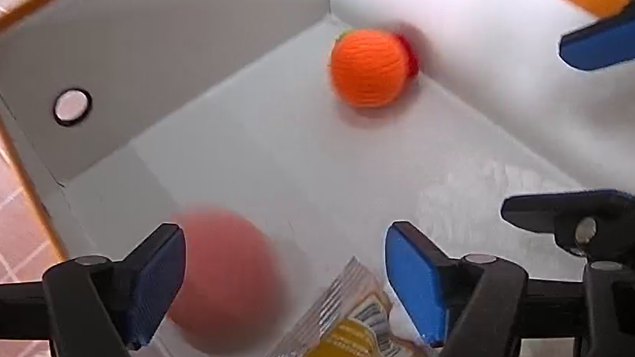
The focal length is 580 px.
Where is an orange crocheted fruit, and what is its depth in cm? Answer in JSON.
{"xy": [374, 65], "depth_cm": 29.5}
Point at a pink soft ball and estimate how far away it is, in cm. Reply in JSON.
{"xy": [228, 302], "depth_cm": 23.6}
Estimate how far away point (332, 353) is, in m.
0.185
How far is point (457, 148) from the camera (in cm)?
28.4
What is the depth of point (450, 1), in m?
0.278
